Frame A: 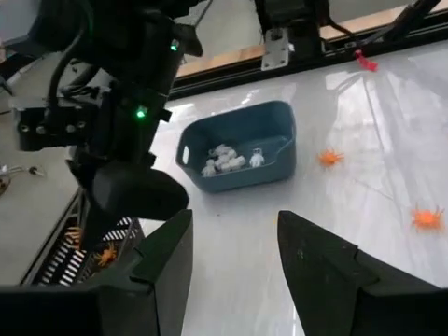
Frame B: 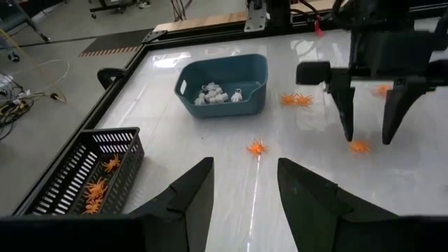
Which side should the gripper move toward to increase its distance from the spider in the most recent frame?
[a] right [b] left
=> a
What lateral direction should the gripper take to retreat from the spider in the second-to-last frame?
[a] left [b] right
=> a
